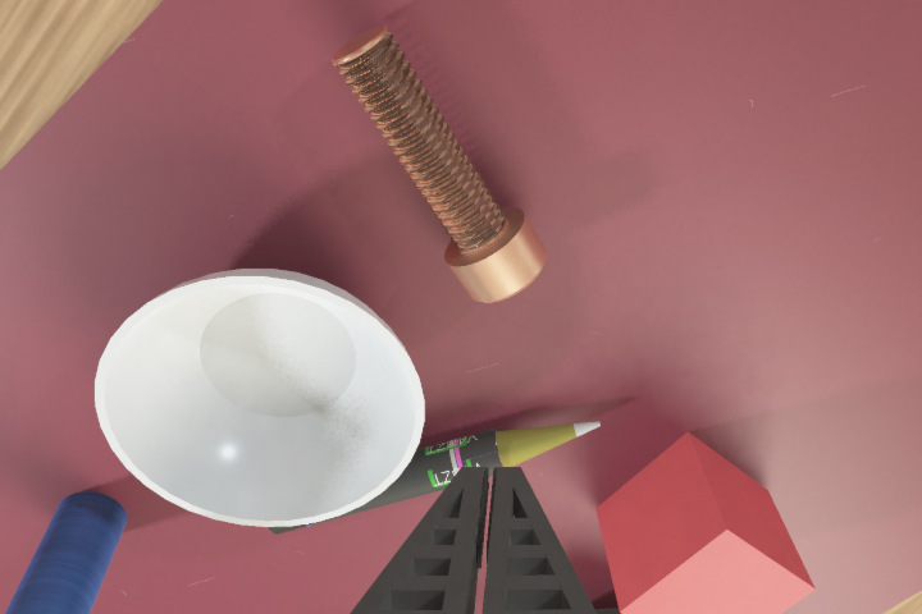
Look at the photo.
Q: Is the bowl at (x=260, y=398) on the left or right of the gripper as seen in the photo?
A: Left.
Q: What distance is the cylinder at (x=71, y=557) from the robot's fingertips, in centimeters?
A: 22.5 centimeters in a straight line.
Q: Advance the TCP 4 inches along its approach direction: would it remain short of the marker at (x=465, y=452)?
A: Yes.
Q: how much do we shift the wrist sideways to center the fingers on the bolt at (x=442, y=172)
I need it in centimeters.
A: 2.0 centimeters to the left.
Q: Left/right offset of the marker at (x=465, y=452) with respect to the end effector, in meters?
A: Should be 0.020 meters to the left.
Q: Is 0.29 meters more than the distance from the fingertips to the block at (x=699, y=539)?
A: Yes.
